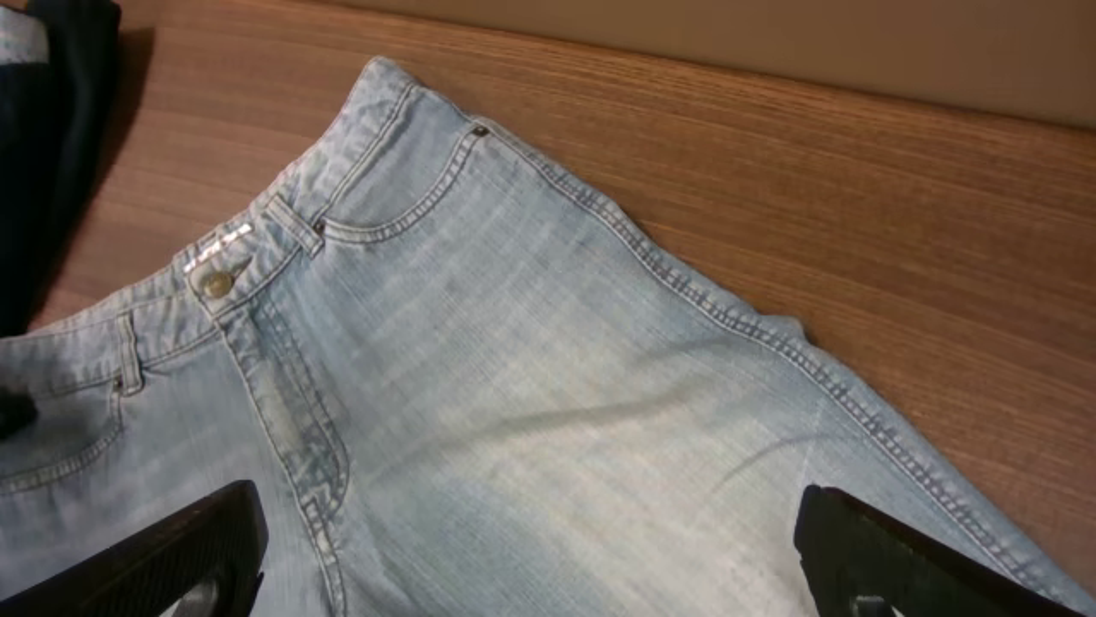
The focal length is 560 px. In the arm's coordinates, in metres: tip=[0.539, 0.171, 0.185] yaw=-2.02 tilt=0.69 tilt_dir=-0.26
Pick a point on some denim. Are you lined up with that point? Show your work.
Denim: at (531, 431)
Going straight down, the gripper lands at: (606, 468)
Gap right in the image ≈ -0.039 m
Gap up in the image ≈ 0.019 m
Image right, in the arm's axes = (cos(yaw), sin(yaw)) = (cos(-2.02), sin(-2.02)) = (-0.434, -0.901)
Image up, in the arm's axes = (-sin(yaw), cos(yaw)) = (0.901, -0.434)
Move = gap right × image right + gap up × image up = -0.039 × (-0.434, -0.901) + 0.019 × (0.901, -0.434) = (0.034, 0.027) m
New position = tip + move = (0.539, 0.171) + (0.034, 0.027) = (0.573, 0.198) m
Distance to move = √(0.034² + 0.027²) = 0.043 m
Lined up (within 0.02 m)? 0.043 ≥ 0.02, so no
